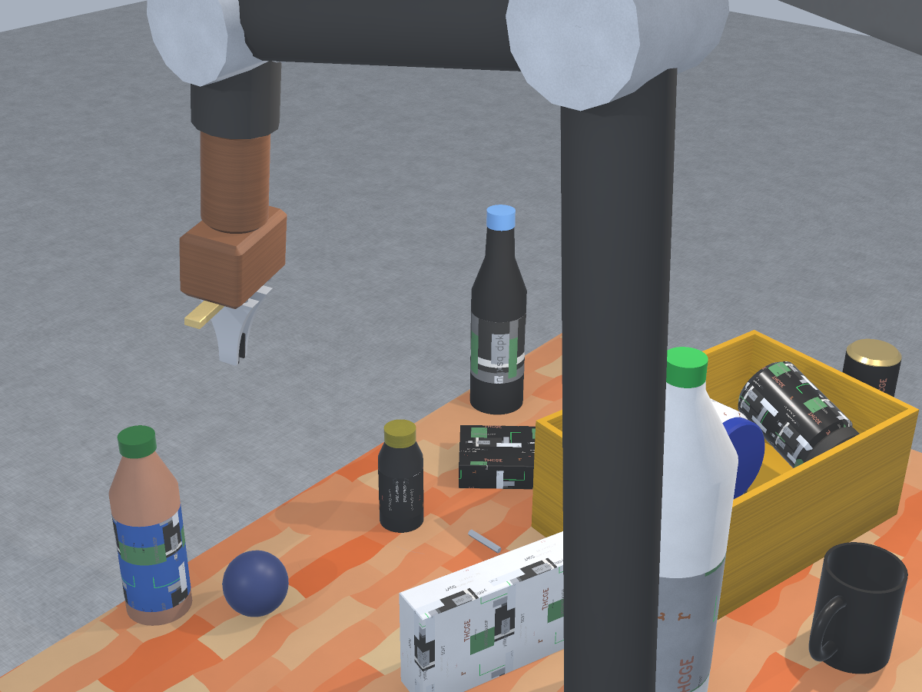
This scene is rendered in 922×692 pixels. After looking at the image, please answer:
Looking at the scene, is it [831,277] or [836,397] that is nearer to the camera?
[836,397]

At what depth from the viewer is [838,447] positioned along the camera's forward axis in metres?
1.107

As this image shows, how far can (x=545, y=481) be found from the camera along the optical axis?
1160mm

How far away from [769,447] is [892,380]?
0.152 metres

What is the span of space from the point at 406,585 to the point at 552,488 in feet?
0.528

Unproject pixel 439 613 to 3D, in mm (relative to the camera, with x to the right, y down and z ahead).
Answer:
(-16, 204, 952)

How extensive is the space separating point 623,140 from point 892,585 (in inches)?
24.27

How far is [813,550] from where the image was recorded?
1.144 metres

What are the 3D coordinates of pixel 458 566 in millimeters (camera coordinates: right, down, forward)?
(-2, 202, 1147)

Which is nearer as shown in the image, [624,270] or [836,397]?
[624,270]

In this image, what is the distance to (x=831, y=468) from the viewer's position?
1.106m

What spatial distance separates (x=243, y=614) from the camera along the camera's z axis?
1067 millimetres

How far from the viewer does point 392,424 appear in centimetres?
116.4

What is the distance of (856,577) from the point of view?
41.66 inches

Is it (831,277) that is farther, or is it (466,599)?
(831,277)

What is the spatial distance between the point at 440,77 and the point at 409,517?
389.5 centimetres

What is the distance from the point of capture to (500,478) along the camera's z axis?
49.19 inches
